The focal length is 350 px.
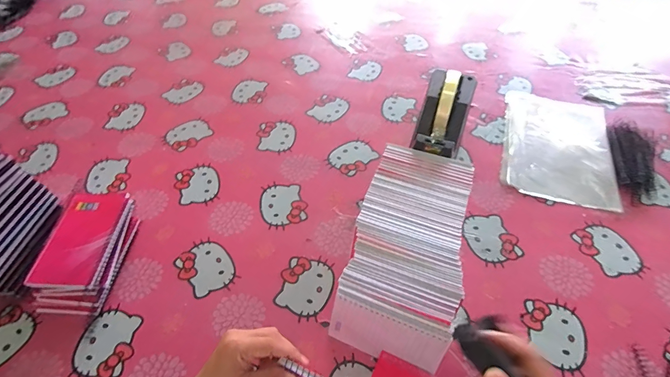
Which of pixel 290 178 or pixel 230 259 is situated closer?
pixel 230 259

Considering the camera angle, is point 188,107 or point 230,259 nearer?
point 230,259

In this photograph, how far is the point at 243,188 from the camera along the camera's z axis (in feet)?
1.91

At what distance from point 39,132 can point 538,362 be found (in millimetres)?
889

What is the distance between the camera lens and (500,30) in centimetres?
90.3

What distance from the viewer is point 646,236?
1.681 ft

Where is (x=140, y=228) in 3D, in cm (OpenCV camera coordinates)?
(-30.2, 6.2, 54.0)

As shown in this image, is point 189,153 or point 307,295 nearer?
point 307,295

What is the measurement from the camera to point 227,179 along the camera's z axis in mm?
601

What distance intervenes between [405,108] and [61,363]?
0.67 m

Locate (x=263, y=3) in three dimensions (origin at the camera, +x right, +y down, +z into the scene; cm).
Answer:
(-20.5, -53.3, 100.2)

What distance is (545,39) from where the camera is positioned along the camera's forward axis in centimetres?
85.1

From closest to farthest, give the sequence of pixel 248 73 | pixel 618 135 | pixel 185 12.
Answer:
pixel 618 135
pixel 248 73
pixel 185 12

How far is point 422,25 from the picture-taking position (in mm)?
919

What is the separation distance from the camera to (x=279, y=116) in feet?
2.27

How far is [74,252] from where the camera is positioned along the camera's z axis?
461 mm

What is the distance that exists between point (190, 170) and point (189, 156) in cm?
3.3

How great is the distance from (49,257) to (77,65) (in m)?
0.58

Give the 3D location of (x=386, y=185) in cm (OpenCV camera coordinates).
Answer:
(7.3, -0.4, 49.1)

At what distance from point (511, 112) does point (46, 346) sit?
2.721 ft

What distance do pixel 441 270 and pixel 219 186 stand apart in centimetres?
38.0

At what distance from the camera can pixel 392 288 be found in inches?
15.90

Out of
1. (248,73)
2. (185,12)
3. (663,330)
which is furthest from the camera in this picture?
(185,12)
